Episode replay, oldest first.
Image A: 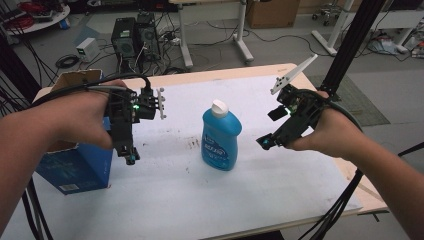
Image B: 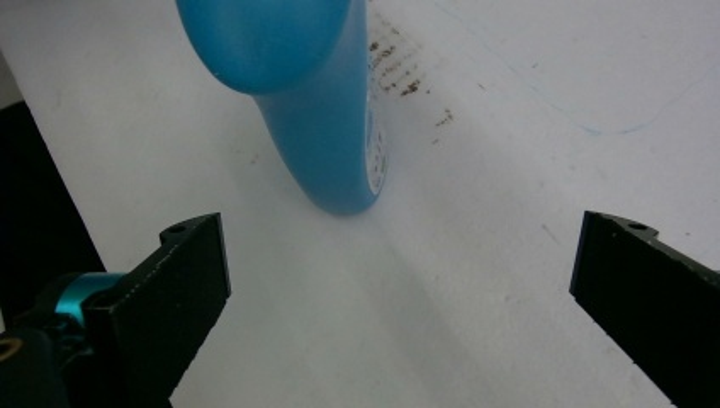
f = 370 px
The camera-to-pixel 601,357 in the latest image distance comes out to 20.1 cm.
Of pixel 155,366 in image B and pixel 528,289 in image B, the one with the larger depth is pixel 528,289 in image B.
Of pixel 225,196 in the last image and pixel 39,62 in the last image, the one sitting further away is pixel 39,62 in the last image.
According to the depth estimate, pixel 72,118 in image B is 28.5 cm from the camera.
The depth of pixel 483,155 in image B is 24.1 cm.
